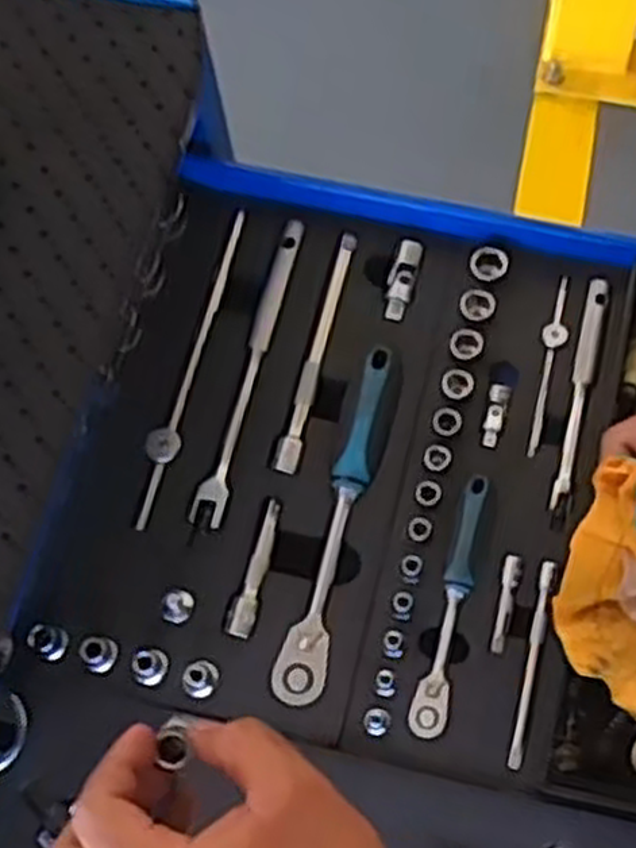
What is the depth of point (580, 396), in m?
0.533
